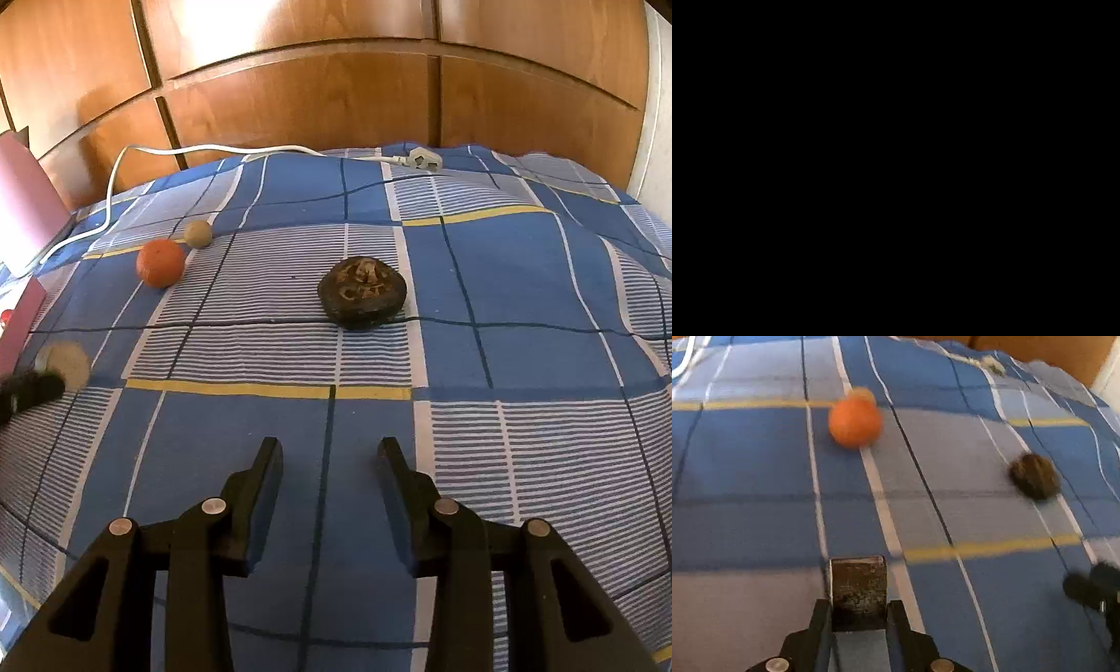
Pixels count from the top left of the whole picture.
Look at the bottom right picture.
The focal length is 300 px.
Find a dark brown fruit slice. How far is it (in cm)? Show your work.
Position in the image: (859, 592)
Endpoints: (828, 595), (887, 592)
Size in the image = √((887 − 828)² + (595 − 592)²) = 59 px
Real size ≈ 2.3 cm
Depth = focal length × real size / size in the image = 300 × 2.3 / 59 = 11.7 cm
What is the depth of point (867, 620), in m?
0.114
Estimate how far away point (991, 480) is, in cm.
22.3
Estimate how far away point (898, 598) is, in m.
0.152
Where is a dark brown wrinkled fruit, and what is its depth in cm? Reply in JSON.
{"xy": [1033, 475], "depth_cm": 20.8}
